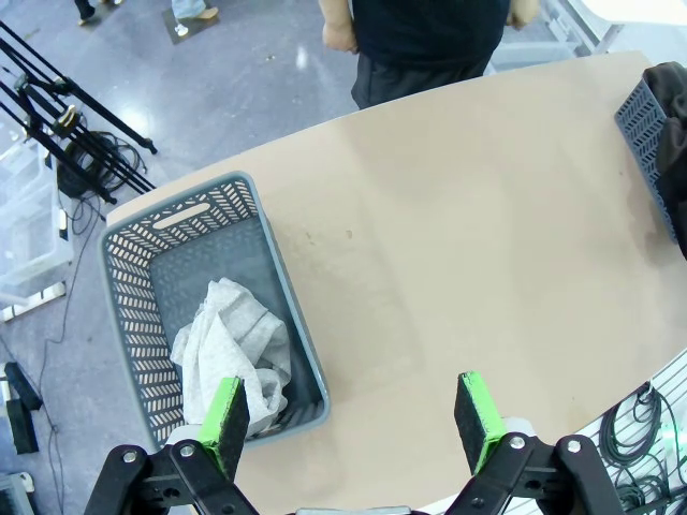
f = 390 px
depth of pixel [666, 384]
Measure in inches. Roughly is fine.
23
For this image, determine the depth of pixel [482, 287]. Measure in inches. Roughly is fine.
21
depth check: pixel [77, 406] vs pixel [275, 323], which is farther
pixel [77, 406]
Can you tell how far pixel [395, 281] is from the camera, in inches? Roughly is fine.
21
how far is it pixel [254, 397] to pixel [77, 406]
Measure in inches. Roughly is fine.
62
